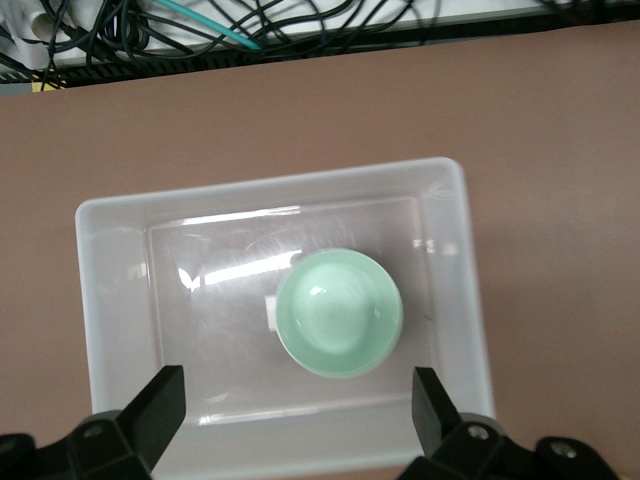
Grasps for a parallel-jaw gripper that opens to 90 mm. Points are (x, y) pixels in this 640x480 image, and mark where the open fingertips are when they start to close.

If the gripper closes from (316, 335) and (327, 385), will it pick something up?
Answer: Yes

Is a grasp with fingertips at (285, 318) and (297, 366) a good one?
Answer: No

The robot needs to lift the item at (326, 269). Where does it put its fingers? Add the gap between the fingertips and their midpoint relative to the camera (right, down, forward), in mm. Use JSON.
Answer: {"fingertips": [[365, 301], [405, 292]], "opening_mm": 42, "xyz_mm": [64, 54, 400]}

